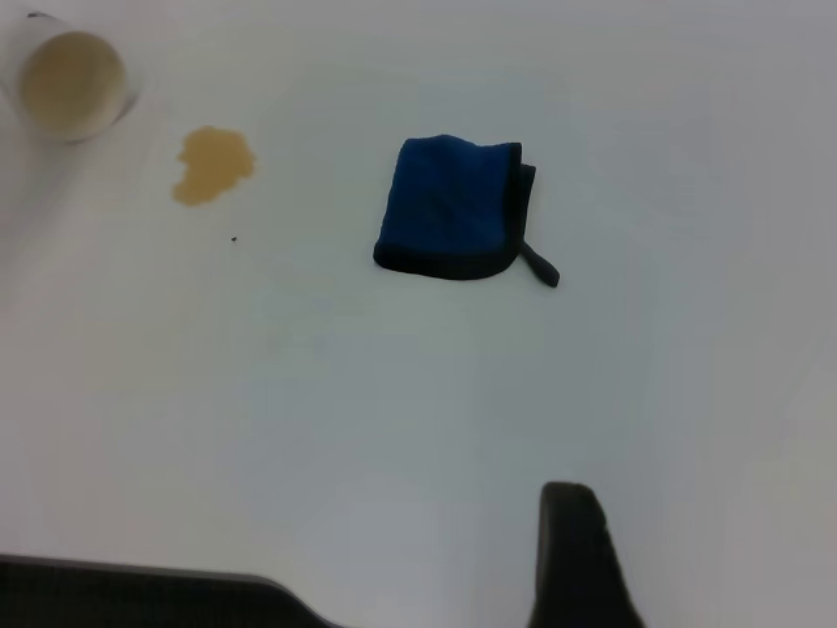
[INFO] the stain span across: 6 cm
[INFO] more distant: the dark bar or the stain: The stain
